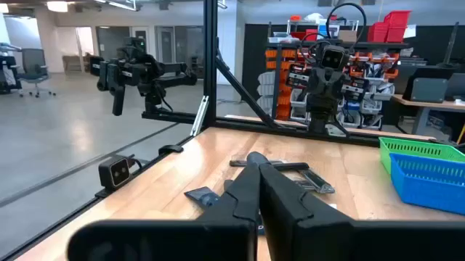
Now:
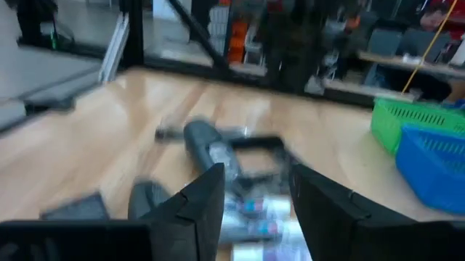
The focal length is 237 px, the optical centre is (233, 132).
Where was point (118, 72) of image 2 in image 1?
[201, 129]
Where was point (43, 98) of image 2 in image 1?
[166, 145]
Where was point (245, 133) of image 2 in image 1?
[284, 162]
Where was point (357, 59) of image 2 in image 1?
[406, 106]
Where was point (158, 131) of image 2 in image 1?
[231, 161]
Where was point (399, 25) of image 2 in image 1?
[443, 72]
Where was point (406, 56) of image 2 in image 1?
[458, 98]
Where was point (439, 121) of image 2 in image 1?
[436, 152]
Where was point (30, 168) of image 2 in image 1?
[172, 177]
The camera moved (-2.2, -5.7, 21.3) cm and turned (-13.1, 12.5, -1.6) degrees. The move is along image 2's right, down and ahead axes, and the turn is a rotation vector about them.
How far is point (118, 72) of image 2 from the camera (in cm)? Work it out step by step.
Match in image 1: (201, 129)
Lens distortion: small
Without the rotation = (201, 129) rotated by (13.1, -12.5, 1.6) degrees = (145, 70)
Parallax in x = 145 − 118 = 27 px
Pixels from centre = 145 − 233 = -88 px
Depth = (focal length × move right − pixels from centre × move ahead) / parallax = (237 × (-2.2) − (-88) × 21.3) / 27 = (-521.4 − (-1874.4)) / 27 = 1353 / 27 = 50.1 cm
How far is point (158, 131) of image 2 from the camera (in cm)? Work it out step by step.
Match in image 1: (231, 161)
Lens distortion: small
Without the rotation = (231, 161) rotated by (13.1, -12.5, 1.6) degrees = (178, 106)
Parallax in y = 106 − 131 = -25 px
Pixels from centre = 106 − 132 = -26 px
Depth = (focal length × move down − pixels from centre × move ahead) / parallax = (237 × (-5.7) − (-26) × 21.3) / (-25) = (-1350.9 − (-553.8)) / (-25) = -797.1 / (-25) = 31.9 cm
